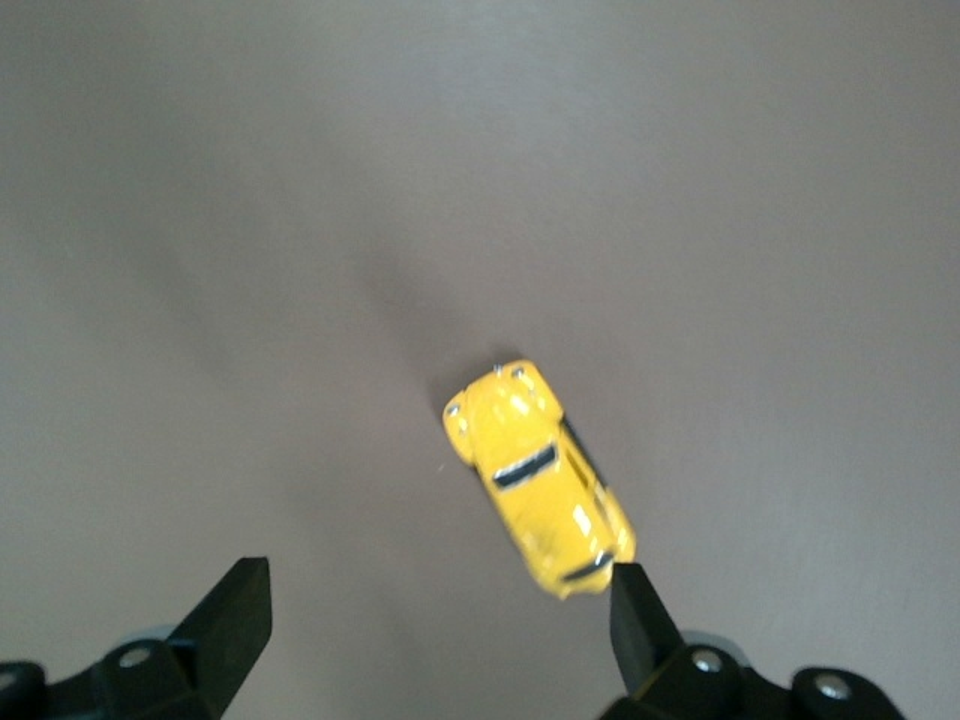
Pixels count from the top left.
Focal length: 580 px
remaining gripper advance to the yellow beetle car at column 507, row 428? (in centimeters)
6.8cm
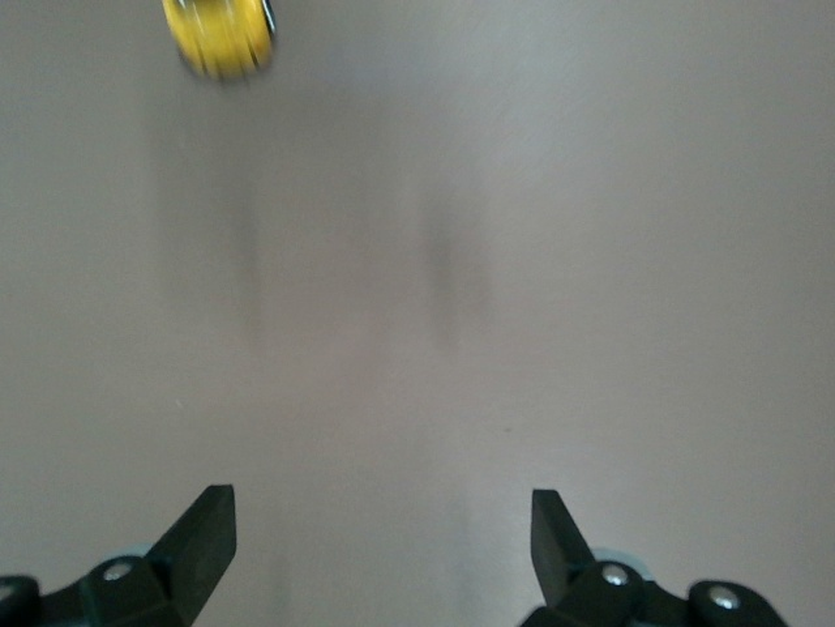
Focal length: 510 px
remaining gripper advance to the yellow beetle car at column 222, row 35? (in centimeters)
9.3cm
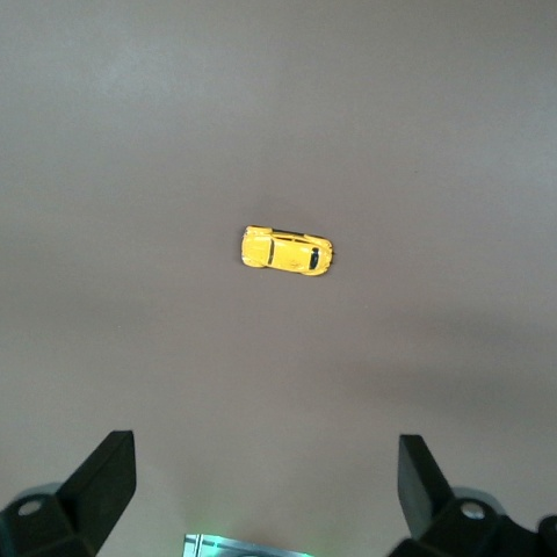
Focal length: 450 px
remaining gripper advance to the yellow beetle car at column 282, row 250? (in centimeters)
35.3cm
